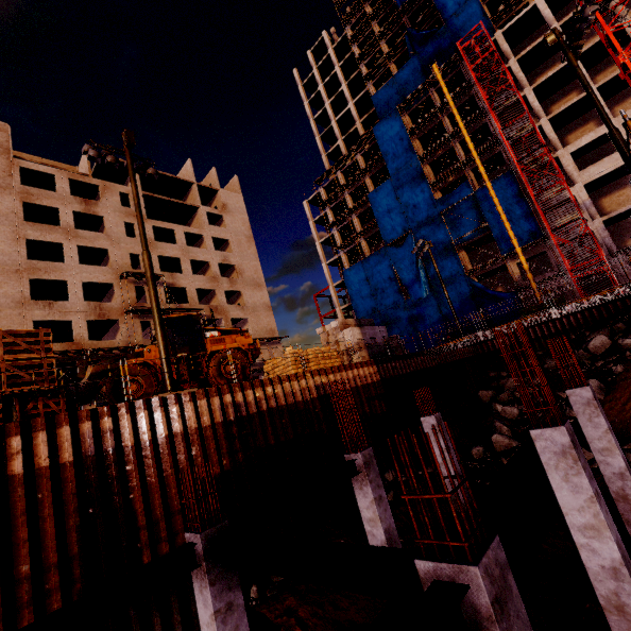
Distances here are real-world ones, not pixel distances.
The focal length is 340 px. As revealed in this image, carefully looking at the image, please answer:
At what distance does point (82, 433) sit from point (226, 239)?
139ft

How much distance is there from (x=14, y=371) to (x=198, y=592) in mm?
7265

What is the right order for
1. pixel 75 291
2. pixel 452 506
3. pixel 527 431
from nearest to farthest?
pixel 452 506
pixel 527 431
pixel 75 291

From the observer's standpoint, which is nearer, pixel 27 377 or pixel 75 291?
pixel 27 377

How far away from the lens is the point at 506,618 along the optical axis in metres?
2.85

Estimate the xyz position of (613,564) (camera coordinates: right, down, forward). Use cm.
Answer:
(526, 441, 606)

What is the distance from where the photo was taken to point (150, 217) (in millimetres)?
45972

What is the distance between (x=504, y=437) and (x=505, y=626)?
20.5 m

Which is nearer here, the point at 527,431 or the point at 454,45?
the point at 527,431

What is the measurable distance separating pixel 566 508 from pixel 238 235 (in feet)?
161

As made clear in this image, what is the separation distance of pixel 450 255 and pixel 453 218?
174 inches

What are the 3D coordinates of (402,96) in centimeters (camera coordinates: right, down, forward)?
(1219, -3099, 4928)

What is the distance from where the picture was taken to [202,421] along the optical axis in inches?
451

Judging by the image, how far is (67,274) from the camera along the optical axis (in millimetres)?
31934

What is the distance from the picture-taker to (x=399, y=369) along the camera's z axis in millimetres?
21521

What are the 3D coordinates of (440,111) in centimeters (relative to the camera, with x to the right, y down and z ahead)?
(1523, -2500, 4274)

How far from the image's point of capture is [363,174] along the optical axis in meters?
50.7

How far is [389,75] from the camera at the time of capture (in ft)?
179

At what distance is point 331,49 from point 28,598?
74976 mm

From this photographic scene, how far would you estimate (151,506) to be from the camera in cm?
949

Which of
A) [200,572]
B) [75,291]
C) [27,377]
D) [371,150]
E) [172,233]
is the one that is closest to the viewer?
[200,572]

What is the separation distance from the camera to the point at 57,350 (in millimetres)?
29115
